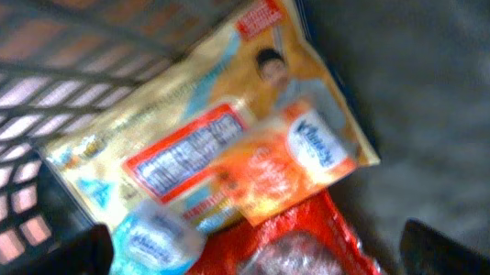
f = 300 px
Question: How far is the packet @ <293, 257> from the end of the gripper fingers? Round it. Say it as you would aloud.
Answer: Ten centimetres

